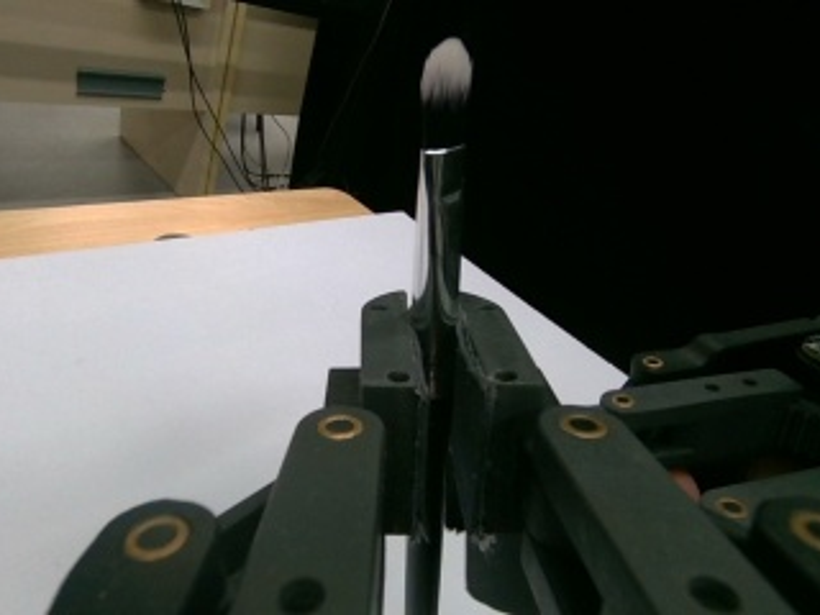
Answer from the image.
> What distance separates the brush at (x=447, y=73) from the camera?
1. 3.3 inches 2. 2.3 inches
1
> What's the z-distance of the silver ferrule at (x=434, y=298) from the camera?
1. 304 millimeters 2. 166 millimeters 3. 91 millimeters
3
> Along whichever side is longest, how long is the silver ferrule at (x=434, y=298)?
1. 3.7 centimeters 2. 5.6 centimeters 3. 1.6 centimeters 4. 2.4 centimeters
1
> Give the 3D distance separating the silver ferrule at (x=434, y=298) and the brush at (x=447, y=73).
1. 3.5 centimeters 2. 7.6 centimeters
1
